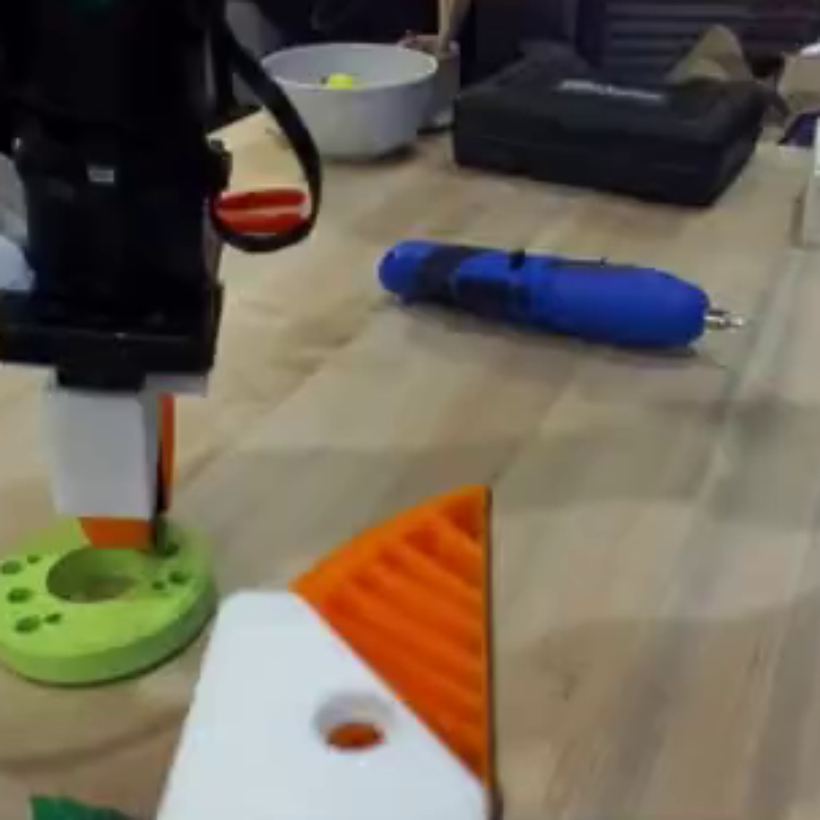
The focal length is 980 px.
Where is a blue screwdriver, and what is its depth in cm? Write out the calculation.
Position in the image: (629, 307)
Endpoints: (379, 269), (741, 323)
Size in pixels = √((741 - 379)² + (323 - 269)²) = 366 px
True size ≈ 23.0 cm
Depth = focal length × true size / size in pixels = 980 × 23.0 / 366 = 61.6 cm
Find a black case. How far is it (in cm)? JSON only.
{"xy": [640, 139], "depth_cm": 76.6}
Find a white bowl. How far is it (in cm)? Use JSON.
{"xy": [363, 120], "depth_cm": 81.6}
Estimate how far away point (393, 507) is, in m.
0.47
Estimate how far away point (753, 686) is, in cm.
38.2
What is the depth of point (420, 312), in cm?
63.0
